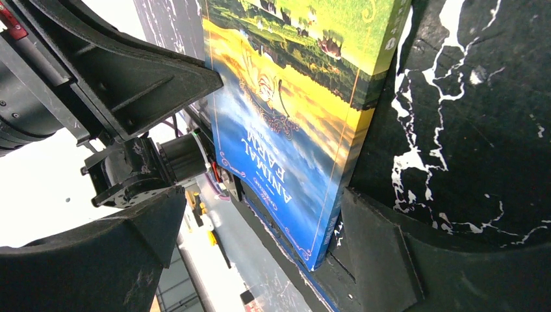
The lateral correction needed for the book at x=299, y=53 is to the right.
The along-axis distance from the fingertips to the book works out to 3.7 centimeters.
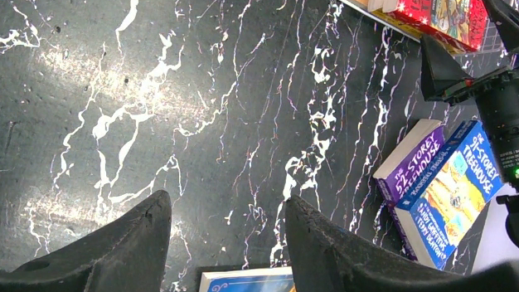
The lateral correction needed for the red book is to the right.
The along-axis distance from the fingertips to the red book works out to 34.2 centimeters.
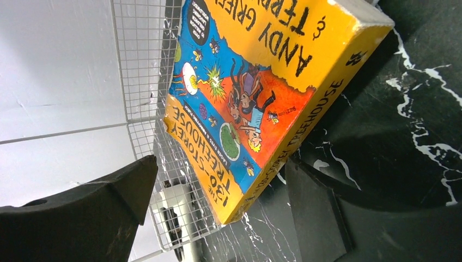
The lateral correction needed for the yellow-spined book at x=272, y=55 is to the right.
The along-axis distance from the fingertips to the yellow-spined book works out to 1.9 centimeters.
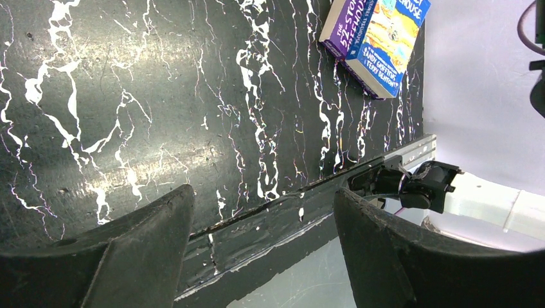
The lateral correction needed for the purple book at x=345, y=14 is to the right.
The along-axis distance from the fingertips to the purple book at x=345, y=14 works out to 36.4 centimeters.
